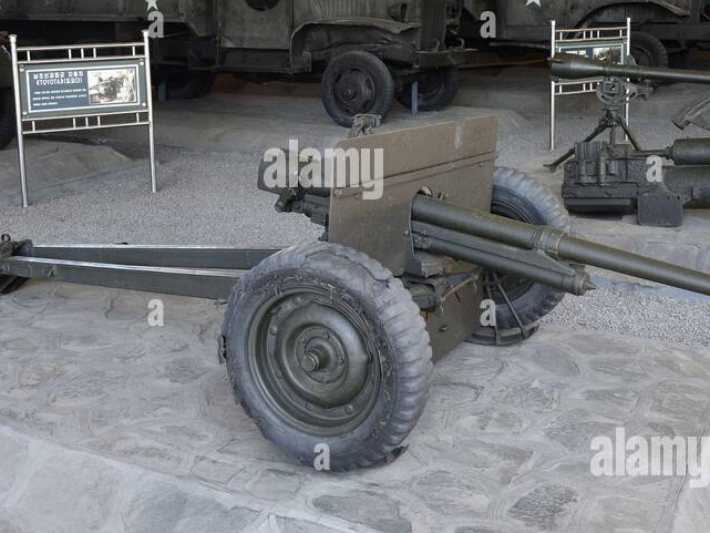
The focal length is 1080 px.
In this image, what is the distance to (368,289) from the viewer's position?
129 inches

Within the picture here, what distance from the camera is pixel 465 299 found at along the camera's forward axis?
13.8ft

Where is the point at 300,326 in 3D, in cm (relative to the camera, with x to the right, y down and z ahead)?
(-18, 19, 350)

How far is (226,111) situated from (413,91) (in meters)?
2.47

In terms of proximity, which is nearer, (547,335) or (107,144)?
(547,335)

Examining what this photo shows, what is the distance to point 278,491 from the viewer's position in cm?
341

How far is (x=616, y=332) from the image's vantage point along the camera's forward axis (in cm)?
541

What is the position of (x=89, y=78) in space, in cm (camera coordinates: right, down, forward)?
(-215, -152, 863)

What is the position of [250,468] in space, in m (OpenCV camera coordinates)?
(-0.34, 0.66, 3.56)

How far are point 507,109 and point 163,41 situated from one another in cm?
431

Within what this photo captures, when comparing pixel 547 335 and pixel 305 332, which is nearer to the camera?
pixel 305 332

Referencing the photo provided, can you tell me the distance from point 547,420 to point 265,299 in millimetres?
1160

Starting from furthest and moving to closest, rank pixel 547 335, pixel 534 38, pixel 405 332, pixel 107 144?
pixel 534 38, pixel 107 144, pixel 547 335, pixel 405 332

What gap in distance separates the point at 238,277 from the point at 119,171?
257 inches

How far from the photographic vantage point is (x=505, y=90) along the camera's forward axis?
46.0 feet

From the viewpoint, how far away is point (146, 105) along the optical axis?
8.93 metres

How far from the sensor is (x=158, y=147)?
11331mm

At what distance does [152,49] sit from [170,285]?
926 cm

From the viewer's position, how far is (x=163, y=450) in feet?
12.0

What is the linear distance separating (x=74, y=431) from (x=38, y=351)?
0.85 meters

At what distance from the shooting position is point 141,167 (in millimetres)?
10180

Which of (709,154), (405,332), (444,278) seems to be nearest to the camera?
(405,332)
